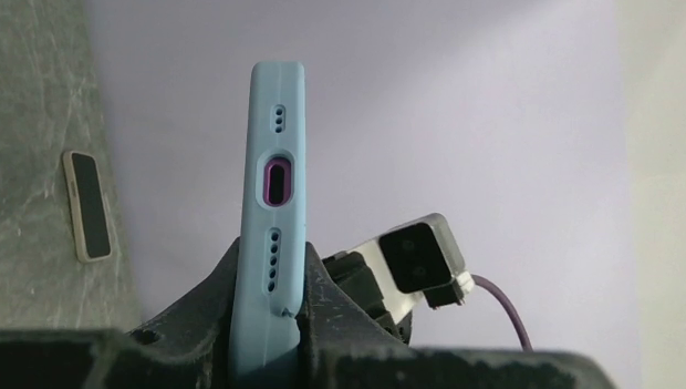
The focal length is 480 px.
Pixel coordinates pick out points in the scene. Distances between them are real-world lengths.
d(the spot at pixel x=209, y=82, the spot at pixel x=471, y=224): 0.514 m
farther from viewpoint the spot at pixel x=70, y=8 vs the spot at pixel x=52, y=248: The spot at pixel x=70, y=8
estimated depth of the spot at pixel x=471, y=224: 0.847 m
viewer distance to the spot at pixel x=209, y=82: 0.804 m
